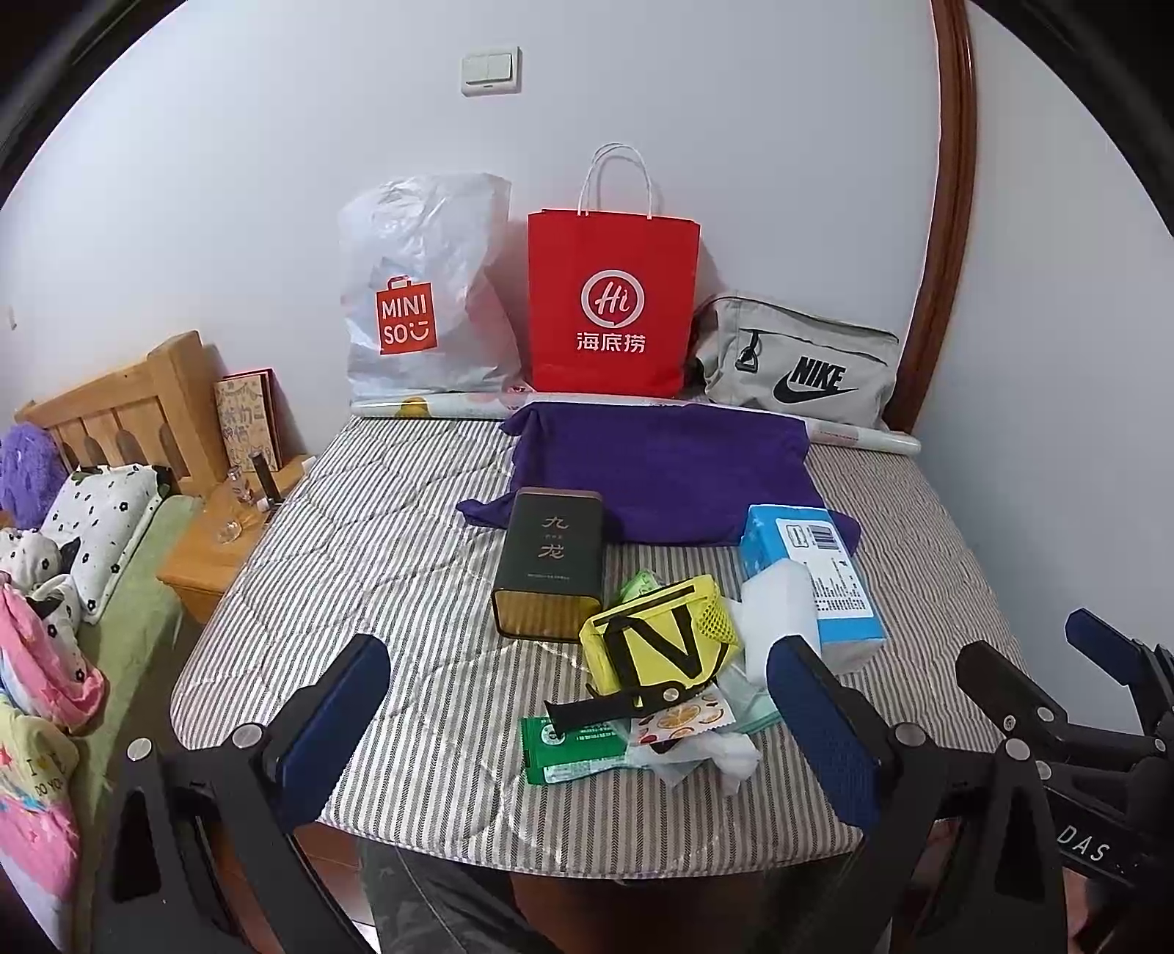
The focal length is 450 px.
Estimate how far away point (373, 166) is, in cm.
50.6
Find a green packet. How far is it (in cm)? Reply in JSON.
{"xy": [573, 749], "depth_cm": 28.0}
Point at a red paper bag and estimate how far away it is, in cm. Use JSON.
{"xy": [610, 301], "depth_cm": 56.6}
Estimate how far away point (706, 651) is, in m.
0.282
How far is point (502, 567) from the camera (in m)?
0.331
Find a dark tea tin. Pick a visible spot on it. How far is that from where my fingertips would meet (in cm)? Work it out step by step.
Where the fingertips would meet: pixel (579, 627), depth ≈ 13.1 cm
Dark tea tin: pixel (551, 562), depth ≈ 33.4 cm
Forward = object depth - fingertip depth = 33.4 - 13.1 = 20.3 cm
Right of the fingertips ≈ -2.1 cm
Down from the fingertips ≈ 0.4 cm
Total distance = √(forward² + right² + down²) = √(20.3² + (-2.1)² + 0.4²) = 20.4 cm
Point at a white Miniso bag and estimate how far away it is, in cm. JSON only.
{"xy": [419, 294], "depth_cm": 50.3}
